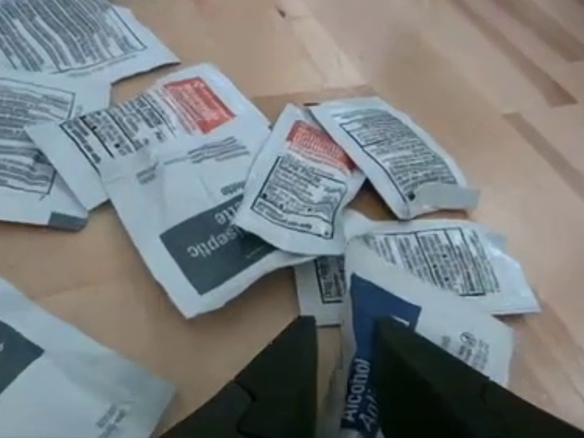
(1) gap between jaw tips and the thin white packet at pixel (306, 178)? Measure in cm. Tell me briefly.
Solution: 5.0cm.
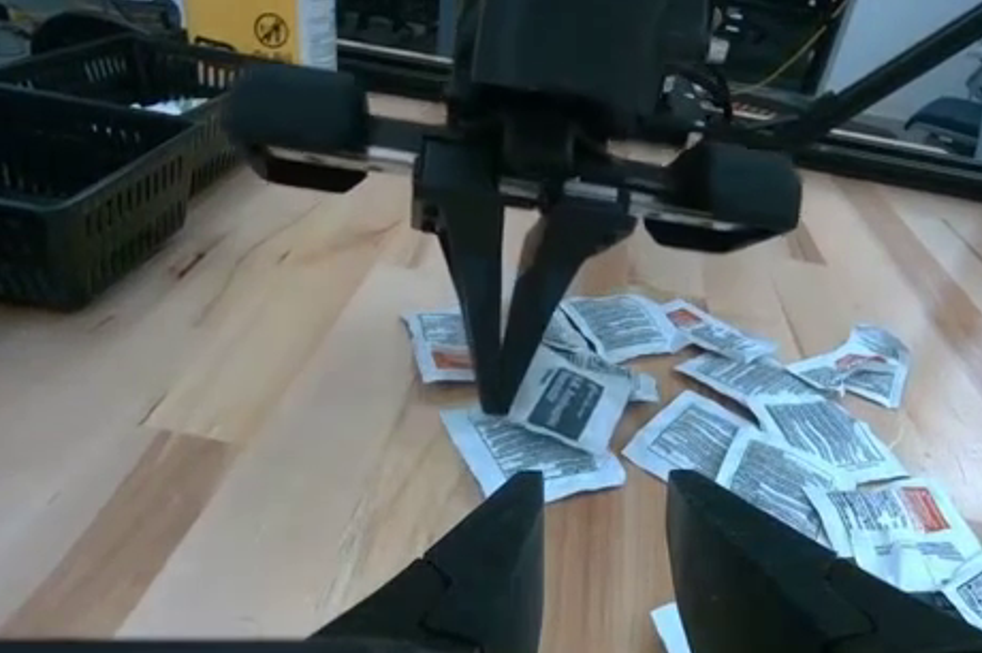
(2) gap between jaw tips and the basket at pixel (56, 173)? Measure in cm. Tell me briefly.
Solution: 36.9cm.
